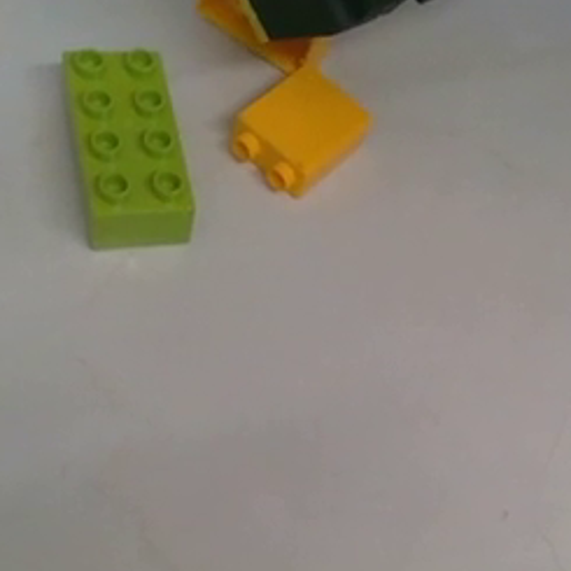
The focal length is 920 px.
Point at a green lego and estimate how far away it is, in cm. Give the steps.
Location: (134, 171)
Opposite edges: (78, 154), (177, 139)
Apparent size = sqrt((177 - 78)**2 + (154 - 139)**2) = 100 px
True size ~ 3.1 cm
Depth = focal length * true size / apparent size = 920 * 3.1 / 100 = 28.5 cm
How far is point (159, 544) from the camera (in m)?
0.26
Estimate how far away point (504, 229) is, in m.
0.34
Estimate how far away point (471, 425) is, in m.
0.30
